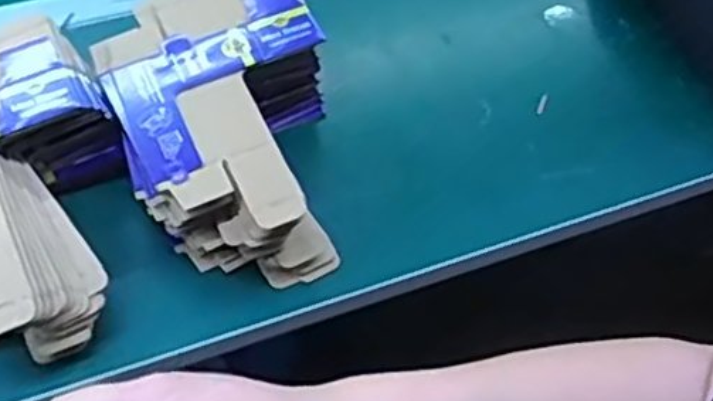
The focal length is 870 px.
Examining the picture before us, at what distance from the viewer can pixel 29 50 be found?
0.543 meters

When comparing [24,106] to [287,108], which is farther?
[287,108]

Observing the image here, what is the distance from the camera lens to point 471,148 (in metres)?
0.600

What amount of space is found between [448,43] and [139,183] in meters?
0.275

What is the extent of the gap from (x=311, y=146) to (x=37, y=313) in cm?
22.2

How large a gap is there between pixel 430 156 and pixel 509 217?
0.254 feet

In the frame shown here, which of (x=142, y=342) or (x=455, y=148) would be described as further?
(x=455, y=148)

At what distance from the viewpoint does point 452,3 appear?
0.715 meters

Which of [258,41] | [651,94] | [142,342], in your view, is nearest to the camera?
[142,342]

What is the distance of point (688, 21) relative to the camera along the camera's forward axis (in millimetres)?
656

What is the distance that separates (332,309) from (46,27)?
25.8cm

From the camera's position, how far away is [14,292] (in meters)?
0.456

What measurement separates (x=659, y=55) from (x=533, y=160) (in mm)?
164

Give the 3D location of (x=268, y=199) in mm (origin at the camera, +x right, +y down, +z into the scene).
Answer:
(-50, -1, 497)

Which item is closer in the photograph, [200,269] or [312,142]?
[200,269]

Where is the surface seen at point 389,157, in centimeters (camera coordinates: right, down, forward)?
(2.2, -3.0, 60.8)

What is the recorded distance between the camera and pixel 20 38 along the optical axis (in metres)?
0.551

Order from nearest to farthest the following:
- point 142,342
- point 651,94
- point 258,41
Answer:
1. point 142,342
2. point 258,41
3. point 651,94

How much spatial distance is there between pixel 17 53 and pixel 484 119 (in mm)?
312

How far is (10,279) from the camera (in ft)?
1.509

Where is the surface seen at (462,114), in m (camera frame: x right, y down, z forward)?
(0.075, -0.061, 0.621)

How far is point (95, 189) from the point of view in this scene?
21.78 inches

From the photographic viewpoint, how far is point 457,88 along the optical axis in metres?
0.643
